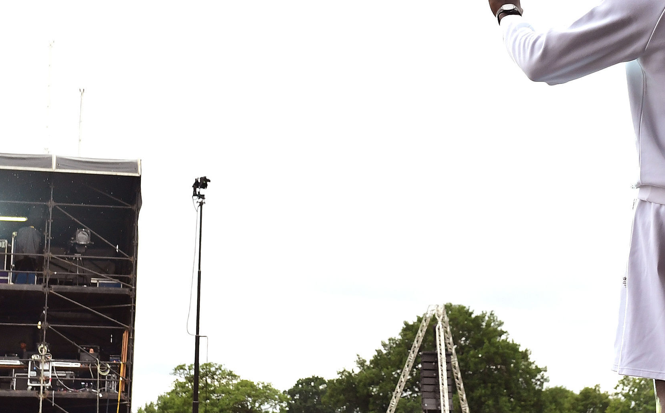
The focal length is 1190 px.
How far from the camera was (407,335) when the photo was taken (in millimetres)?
61646

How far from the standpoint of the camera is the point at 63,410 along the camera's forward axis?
27222 mm

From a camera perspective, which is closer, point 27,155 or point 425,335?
point 27,155

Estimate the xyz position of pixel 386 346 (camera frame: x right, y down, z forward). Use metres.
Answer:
(2.89, 7.47, 63.17)

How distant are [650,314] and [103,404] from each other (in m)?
26.3

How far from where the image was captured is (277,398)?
68345mm

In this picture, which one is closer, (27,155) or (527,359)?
(27,155)

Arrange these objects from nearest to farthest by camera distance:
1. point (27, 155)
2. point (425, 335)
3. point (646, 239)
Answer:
1. point (646, 239)
2. point (27, 155)
3. point (425, 335)

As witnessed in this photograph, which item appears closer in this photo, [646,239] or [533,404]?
[646,239]

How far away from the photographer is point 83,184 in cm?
2946

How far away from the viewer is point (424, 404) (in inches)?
1262

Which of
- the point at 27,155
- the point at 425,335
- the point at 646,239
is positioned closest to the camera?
the point at 646,239

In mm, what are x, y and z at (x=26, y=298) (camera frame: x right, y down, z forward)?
(-7141, 2152, 28401)

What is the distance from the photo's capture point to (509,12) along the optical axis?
317cm

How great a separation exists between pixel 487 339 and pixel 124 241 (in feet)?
114

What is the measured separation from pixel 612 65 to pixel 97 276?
25.9 meters

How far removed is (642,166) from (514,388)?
192ft

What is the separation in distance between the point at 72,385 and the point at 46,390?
151cm

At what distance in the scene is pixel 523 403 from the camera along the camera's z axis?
59.7 metres

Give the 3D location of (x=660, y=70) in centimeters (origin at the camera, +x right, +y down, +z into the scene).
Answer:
(79, -33, 284)

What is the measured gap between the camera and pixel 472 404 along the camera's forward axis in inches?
2320

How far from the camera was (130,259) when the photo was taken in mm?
28129

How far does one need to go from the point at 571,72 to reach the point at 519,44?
182 millimetres
